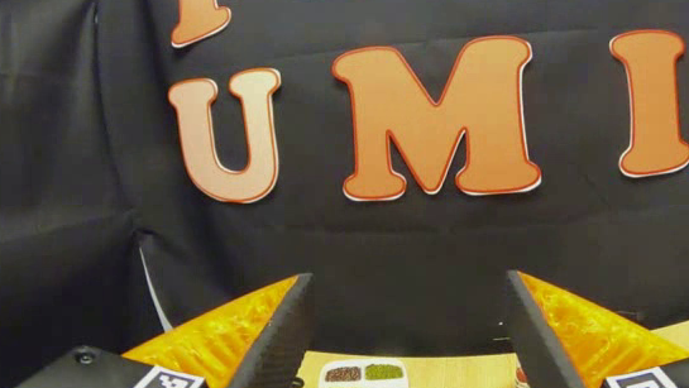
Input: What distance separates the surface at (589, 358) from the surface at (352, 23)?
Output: 78.1cm.
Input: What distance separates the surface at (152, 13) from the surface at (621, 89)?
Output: 117.1cm.
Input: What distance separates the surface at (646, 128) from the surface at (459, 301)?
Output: 52.3cm.
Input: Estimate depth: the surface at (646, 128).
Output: 56.8cm.
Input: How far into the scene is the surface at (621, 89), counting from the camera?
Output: 57.7cm.
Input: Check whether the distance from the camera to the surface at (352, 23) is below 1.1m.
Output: Yes.
